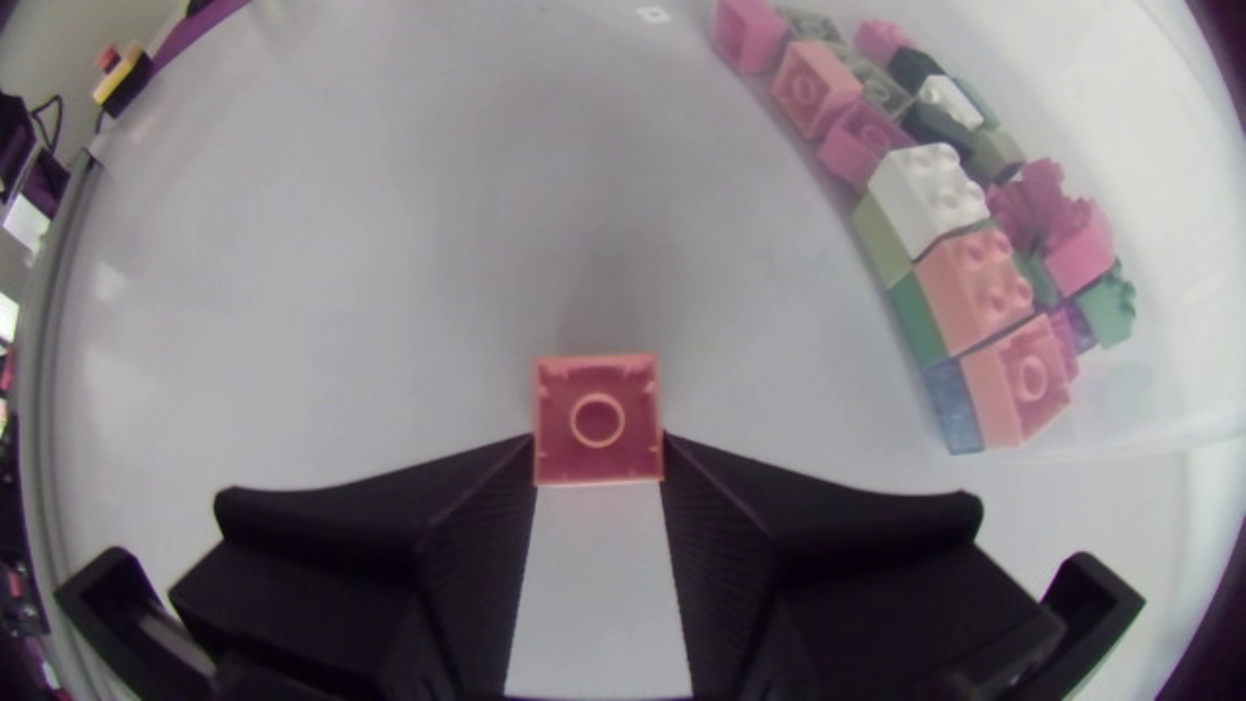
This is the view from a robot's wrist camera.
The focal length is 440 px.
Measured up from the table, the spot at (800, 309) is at 0.0 centimetres.
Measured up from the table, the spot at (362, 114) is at 0.0 centimetres.
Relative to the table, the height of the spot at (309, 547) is 8.8 centimetres.
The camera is 12.9 centimetres above the table.
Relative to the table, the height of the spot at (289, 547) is 8.7 centimetres.
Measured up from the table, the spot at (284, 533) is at 8.9 centimetres.
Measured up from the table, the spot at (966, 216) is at 4.8 centimetres.
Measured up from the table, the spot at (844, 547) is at 8.7 centimetres.
